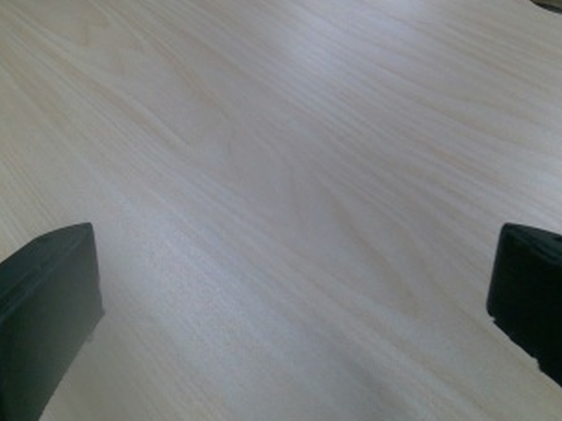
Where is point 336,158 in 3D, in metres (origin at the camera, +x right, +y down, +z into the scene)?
(0.027, -0.025, 0.200)

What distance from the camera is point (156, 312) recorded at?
15.0 cm

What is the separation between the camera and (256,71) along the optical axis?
0.774 feet

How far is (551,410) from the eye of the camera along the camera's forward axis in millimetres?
140

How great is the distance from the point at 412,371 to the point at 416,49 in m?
0.196

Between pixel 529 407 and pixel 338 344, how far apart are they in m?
0.066

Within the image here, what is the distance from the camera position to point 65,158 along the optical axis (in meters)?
0.191

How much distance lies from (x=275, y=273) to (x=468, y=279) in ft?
0.255

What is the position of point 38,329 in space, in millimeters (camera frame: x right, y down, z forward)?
(-41, 20, 66)

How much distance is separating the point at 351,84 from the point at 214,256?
13.2cm

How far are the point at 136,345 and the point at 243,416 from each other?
46mm

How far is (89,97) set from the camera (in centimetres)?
21.6

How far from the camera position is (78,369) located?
13.7 cm

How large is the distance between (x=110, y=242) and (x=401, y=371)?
124 millimetres

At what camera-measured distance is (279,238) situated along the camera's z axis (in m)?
0.172

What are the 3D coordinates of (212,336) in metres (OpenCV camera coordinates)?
(-0.025, 0.046, 0.146)

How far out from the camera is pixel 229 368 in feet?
0.461

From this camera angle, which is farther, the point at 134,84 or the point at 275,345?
the point at 134,84

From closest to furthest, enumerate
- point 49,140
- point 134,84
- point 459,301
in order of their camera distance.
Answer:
point 459,301
point 49,140
point 134,84

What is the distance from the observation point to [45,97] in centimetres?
21.4

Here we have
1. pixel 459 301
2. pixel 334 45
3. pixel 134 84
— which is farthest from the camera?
pixel 334 45

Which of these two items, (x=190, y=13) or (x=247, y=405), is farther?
(x=190, y=13)

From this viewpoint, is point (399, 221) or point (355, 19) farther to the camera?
point (355, 19)
